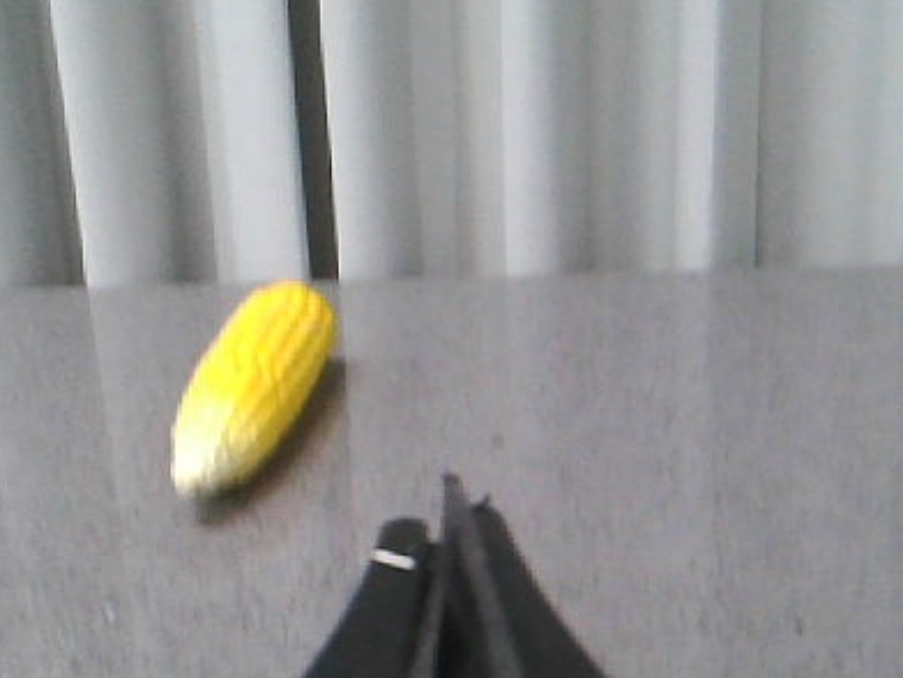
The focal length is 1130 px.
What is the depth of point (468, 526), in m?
0.109
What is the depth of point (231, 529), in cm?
42.8
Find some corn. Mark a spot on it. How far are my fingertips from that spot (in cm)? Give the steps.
Where the fingertips would meet: pixel (455, 600), depth ~ 11.7 cm
Corn: pixel (256, 374), depth ~ 47.9 cm
Ahead = object depth - fingertip depth = 47.9 - 11.7 = 36.2 cm
Right of the fingertips ~ -7.4 cm
Down from the fingertips ~ 0.4 cm
Total distance = sqrt(ahead**2 + right**2 + down**2) = sqrt(36.2**2 + (-7.4)**2 + 0.4**2) = 37.0 cm
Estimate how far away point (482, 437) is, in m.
0.498
